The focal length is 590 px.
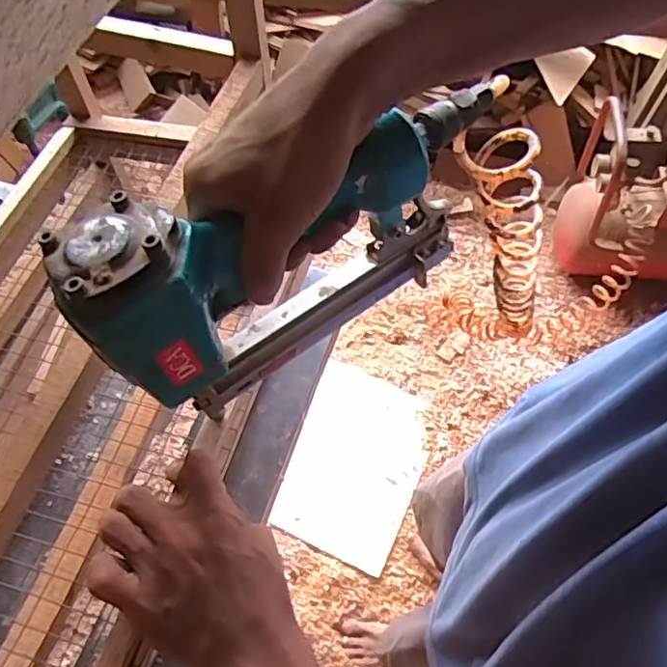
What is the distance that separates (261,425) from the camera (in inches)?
26.81

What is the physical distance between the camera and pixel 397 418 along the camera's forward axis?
136.2cm

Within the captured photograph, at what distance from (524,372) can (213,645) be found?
1207 mm

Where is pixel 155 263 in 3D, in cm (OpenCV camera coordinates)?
(-7.7, -3.0, 25.4)

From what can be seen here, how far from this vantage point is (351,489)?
1.265 meters

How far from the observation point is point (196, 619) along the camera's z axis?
12.80 inches

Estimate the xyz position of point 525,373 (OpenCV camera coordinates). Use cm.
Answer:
(45.8, 9.4, 140.2)

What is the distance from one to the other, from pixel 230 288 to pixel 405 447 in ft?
3.495

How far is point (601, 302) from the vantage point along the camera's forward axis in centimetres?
131.4

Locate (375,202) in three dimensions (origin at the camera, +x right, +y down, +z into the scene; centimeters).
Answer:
(2.3, -7.1, 32.0)

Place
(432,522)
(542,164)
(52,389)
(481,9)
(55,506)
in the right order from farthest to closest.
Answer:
(542,164) → (432,522) → (55,506) → (52,389) → (481,9)

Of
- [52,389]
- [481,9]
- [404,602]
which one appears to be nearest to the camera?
[481,9]

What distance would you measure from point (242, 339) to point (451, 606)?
297 mm

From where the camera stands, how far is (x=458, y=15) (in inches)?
10.07

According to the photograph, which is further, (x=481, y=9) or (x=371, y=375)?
(x=371, y=375)

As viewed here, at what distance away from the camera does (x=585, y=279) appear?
5.124 ft

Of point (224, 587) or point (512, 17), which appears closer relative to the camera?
point (512, 17)

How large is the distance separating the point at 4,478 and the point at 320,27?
1724mm

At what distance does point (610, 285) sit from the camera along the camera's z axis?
1.304m

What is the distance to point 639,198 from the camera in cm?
144.8

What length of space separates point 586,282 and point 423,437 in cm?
64.1

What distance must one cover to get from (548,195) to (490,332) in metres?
0.671

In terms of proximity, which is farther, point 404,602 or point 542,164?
point 542,164
